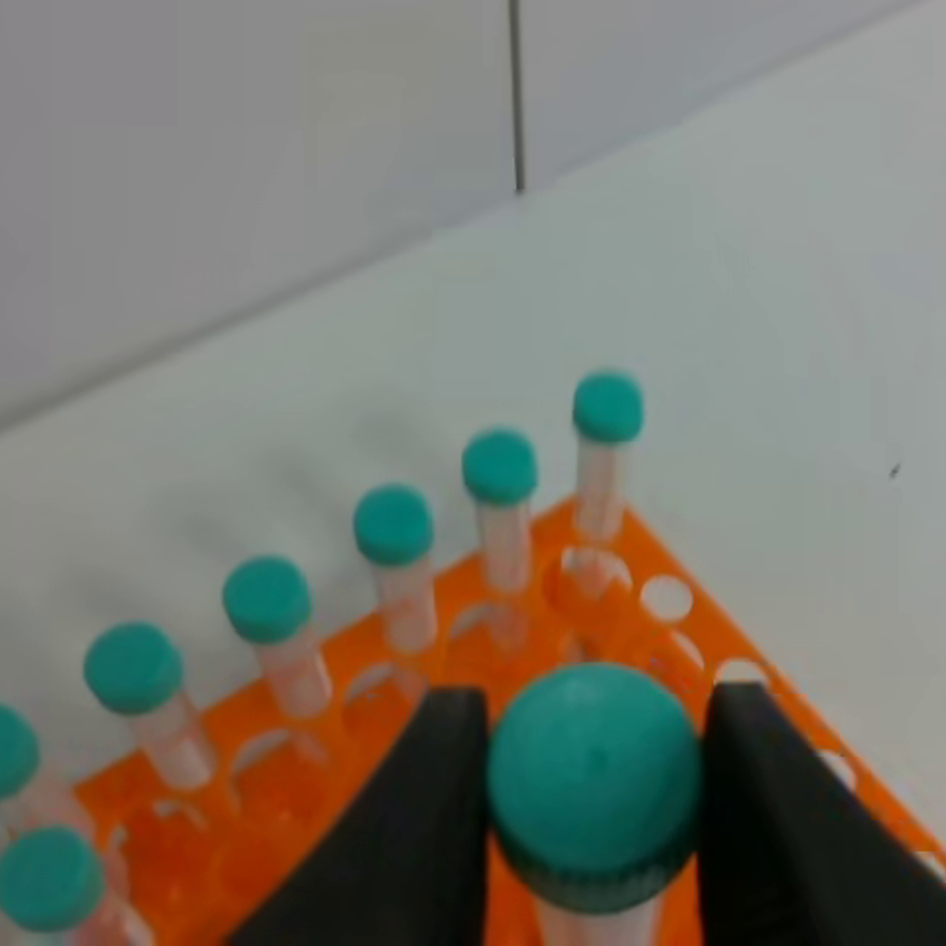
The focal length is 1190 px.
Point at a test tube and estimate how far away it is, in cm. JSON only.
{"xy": [592, 759], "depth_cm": 11.2}
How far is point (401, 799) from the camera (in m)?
0.097
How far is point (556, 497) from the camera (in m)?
0.464
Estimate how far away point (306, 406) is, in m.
0.485
